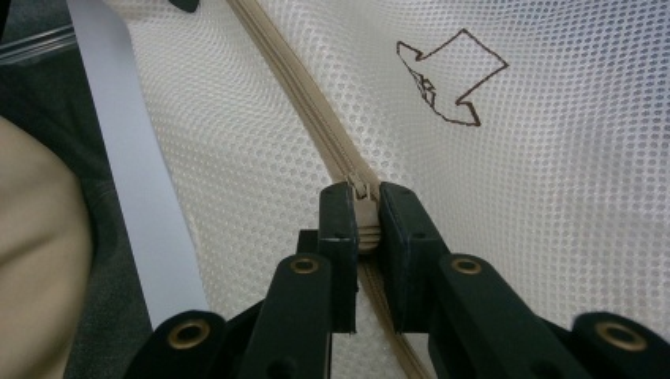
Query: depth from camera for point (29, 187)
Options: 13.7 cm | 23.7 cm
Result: 23.7 cm
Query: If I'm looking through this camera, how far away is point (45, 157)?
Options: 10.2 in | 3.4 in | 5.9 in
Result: 10.2 in
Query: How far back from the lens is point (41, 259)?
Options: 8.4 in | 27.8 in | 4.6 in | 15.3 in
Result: 8.4 in
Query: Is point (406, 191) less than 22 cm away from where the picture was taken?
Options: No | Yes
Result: Yes
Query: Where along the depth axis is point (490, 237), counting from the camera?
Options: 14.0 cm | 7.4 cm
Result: 14.0 cm
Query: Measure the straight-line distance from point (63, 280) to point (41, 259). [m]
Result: 0.018 m
